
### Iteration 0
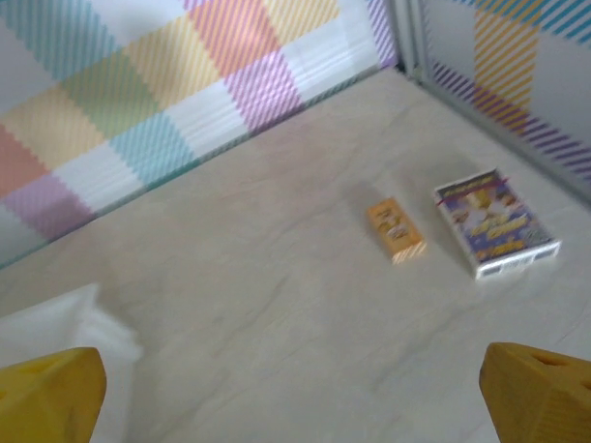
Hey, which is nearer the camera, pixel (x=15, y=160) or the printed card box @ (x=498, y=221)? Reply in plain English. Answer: Looks like the printed card box @ (x=498, y=221).
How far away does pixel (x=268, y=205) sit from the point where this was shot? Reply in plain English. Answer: The depth is 42.7 centimetres.
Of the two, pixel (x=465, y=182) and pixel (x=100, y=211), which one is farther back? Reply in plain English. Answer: Pixel (x=100, y=211) is more distant.

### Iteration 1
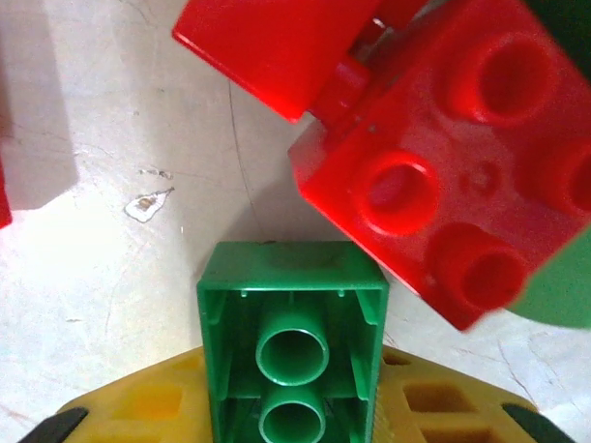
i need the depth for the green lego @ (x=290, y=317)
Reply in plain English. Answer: Estimated at 7.0 centimetres.

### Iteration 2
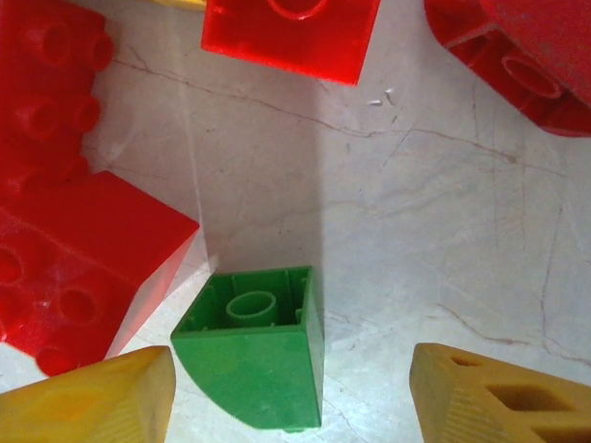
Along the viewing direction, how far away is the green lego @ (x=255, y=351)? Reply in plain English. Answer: Its depth is about 8.4 centimetres.
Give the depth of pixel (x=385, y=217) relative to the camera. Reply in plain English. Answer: Its depth is about 10.4 centimetres.
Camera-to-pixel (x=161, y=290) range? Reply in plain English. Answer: I'd estimate 10.3 centimetres.
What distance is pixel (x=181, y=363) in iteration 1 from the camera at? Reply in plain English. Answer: Pixel (x=181, y=363) in iteration 1 sits about 7.8 centimetres away.
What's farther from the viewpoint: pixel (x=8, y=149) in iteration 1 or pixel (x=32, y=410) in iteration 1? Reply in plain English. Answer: Pixel (x=32, y=410) in iteration 1, I'd say.

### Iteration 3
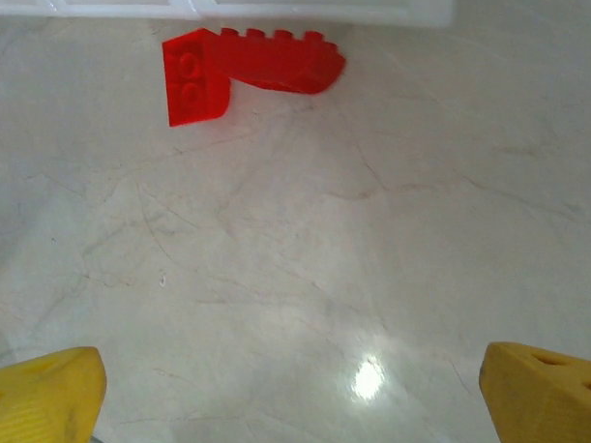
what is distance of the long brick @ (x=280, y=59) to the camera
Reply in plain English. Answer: Looks like 17.1 centimetres.
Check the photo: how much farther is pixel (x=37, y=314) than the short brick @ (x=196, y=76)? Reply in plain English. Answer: About 15.0 centimetres further away.
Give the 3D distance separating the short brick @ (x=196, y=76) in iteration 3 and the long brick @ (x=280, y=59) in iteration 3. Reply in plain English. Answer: About 6.1 centimetres, straight-line.

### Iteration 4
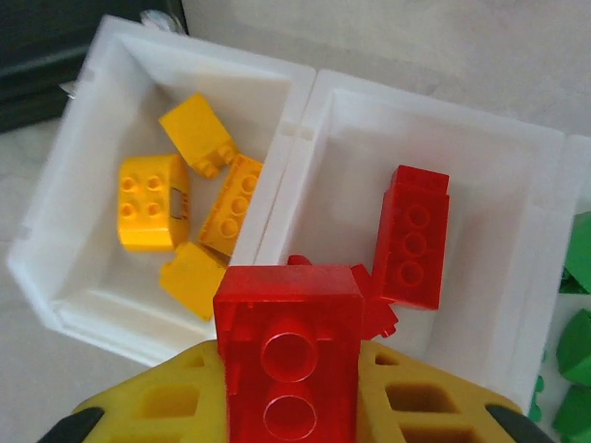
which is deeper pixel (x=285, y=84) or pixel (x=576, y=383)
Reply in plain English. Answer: Pixel (x=576, y=383), I'd say.
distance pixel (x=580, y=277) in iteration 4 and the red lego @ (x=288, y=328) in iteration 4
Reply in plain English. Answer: I get 21.0 centimetres.
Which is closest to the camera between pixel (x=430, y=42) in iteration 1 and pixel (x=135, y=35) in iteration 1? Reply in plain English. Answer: Pixel (x=430, y=42) in iteration 1 is the nearer one.
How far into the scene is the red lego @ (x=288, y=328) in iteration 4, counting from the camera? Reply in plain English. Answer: It's 7.2 centimetres away.
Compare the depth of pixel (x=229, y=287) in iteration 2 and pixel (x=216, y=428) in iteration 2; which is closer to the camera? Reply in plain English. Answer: Pixel (x=229, y=287) in iteration 2 is closer to the camera.
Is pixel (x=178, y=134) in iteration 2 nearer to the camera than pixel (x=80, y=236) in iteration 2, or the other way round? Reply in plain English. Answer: Pixel (x=80, y=236) in iteration 2, by the look of it.
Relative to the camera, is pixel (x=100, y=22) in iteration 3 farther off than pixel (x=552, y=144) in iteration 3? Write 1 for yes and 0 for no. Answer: 1
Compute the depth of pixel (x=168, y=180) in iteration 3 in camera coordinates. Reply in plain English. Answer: Somewhere near 25.5 centimetres.
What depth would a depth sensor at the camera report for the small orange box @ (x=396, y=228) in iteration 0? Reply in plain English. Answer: The depth is 33.1 centimetres.
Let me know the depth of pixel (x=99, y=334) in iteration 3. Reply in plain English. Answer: About 31.3 centimetres from the camera.
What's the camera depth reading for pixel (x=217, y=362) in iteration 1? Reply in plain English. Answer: Maybe 6.9 centimetres.
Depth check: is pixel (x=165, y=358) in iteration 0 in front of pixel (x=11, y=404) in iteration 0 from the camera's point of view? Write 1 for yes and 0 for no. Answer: 0
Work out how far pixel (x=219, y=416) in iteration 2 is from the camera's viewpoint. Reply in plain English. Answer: 13.3 centimetres.
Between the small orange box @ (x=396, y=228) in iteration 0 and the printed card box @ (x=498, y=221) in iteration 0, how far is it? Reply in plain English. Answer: I get 7.7 centimetres.
